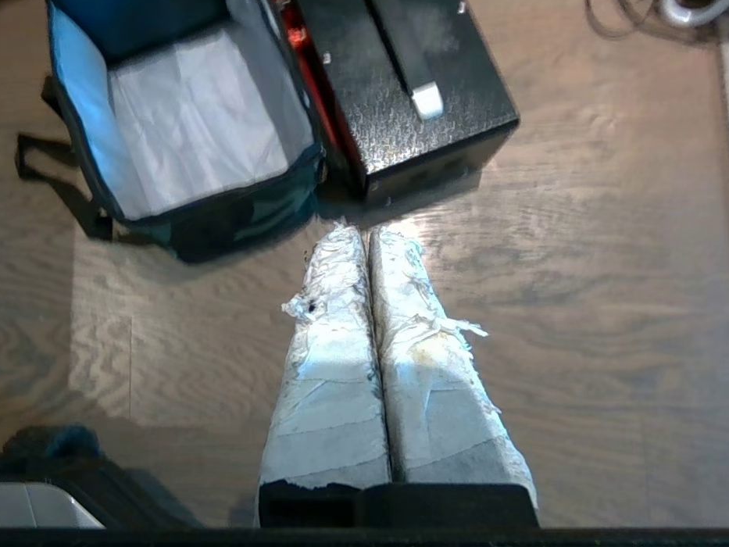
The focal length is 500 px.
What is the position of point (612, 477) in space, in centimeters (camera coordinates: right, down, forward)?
(27.8, 23.0, 58.9)

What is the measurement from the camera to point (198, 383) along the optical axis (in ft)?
1.920

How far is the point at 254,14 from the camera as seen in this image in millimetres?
531

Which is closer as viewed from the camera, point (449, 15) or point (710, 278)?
point (449, 15)

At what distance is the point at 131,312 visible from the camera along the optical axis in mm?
592

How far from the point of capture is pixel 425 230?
2.027ft

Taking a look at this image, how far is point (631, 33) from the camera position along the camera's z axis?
2.150ft

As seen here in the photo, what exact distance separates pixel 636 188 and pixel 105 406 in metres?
0.690

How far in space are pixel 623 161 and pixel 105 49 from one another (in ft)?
2.110

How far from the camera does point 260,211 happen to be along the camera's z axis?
1.678 feet

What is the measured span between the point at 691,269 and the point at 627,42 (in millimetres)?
291

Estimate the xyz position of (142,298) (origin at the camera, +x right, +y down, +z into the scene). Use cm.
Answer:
(-27.2, 3.1, 59.4)

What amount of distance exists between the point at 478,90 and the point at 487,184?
0.507 ft

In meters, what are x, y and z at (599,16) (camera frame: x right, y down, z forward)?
(0.295, -0.325, 0.657)

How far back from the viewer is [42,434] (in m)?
0.487

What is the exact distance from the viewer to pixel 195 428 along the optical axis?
22.79 inches

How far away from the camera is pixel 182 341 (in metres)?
0.590

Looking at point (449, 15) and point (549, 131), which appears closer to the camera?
point (449, 15)

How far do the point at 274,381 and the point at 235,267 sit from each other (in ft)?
0.477

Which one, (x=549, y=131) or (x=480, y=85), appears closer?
(x=480, y=85)

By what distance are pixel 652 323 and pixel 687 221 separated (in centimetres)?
13.1
